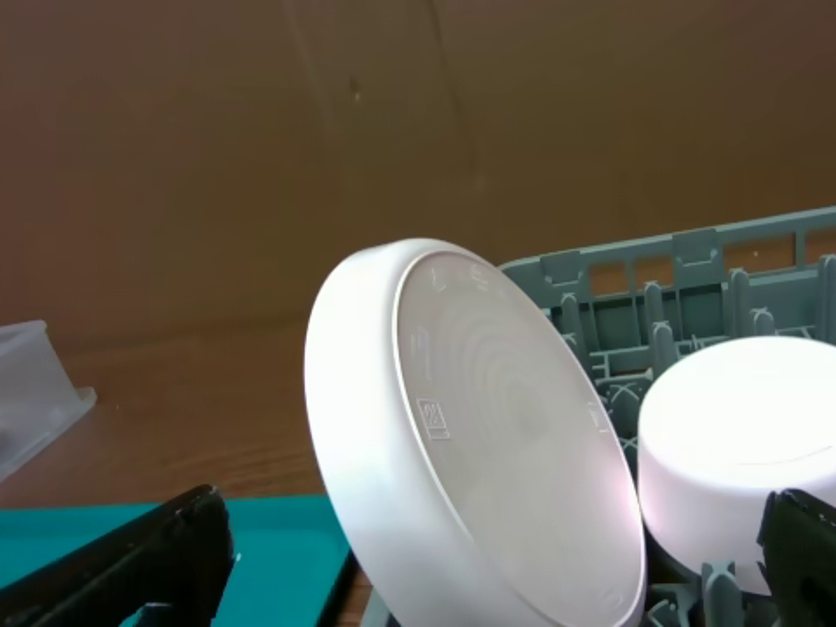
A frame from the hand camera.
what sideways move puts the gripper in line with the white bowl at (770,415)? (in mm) 106 millimeters to the right.
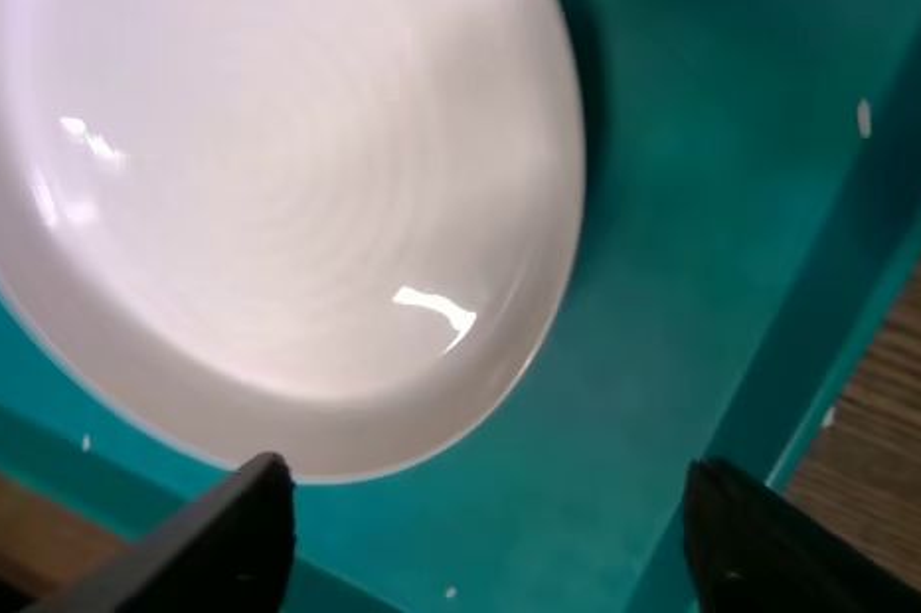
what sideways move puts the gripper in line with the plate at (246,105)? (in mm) 65 millimeters to the left.
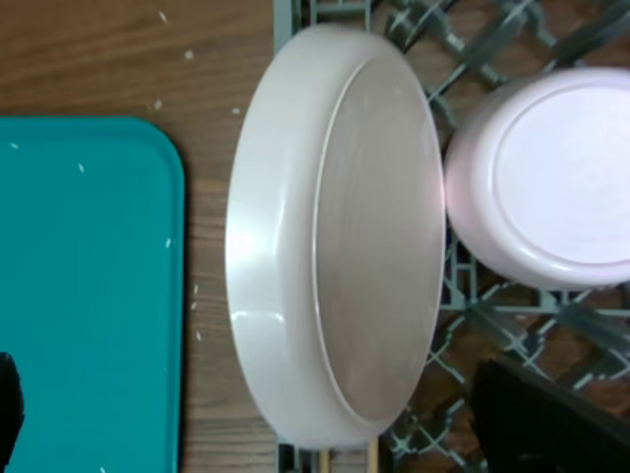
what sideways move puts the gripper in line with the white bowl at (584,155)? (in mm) 149 millimeters to the right.
